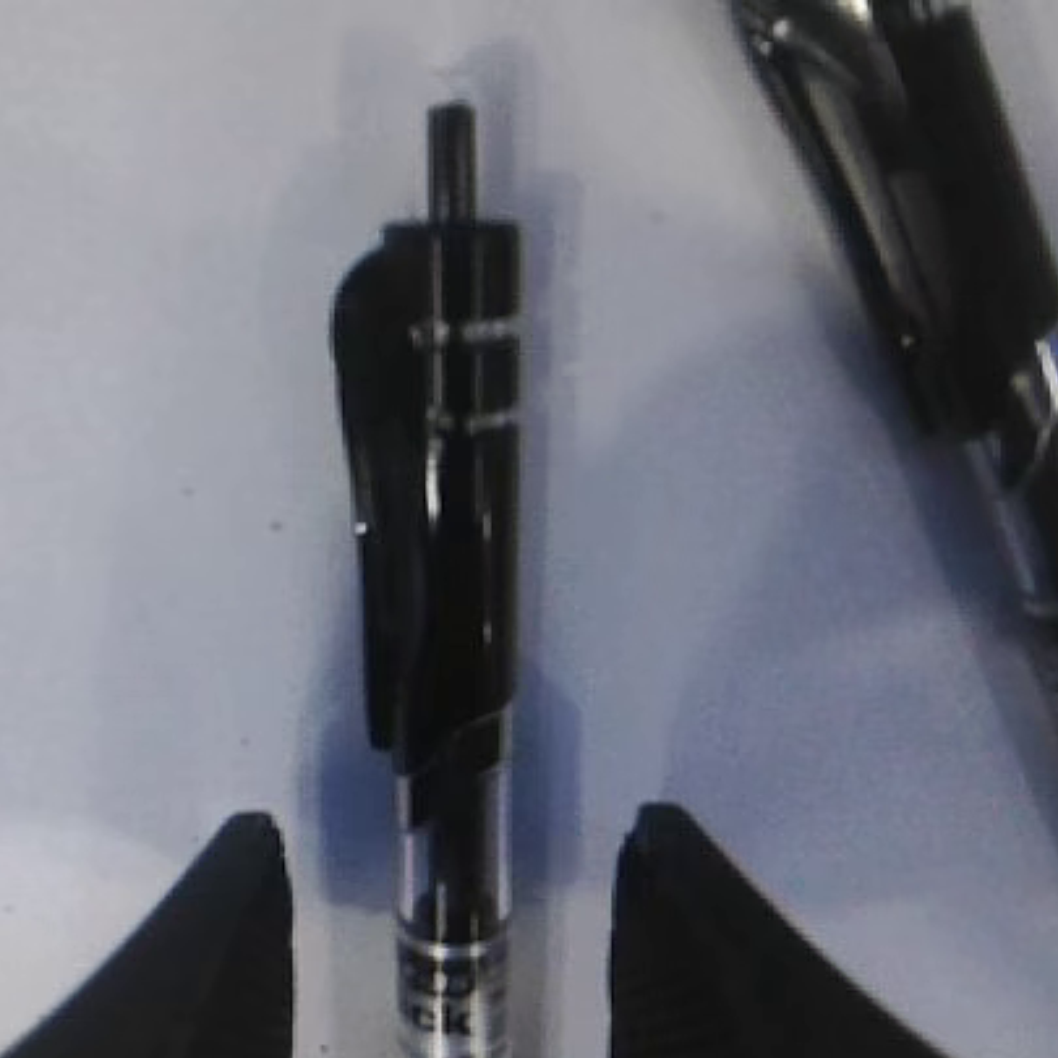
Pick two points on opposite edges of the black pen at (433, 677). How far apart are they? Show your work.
True size ~ 1.4 cm
Edges: (364, 677), (515, 677)
Size in the image = 515 - 364 = 151 px
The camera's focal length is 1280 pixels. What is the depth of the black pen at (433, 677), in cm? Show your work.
Distance = focal length * true size / size in the image = 1280 * 1.4 / 151 = 11.9 cm
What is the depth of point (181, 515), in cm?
12.0
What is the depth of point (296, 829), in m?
0.131
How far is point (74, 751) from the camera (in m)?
0.129
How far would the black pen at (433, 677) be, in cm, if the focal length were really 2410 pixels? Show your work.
Distance = focal length * true size / size in the image = 2410 * 1.4 / 151 = 22.3 cm
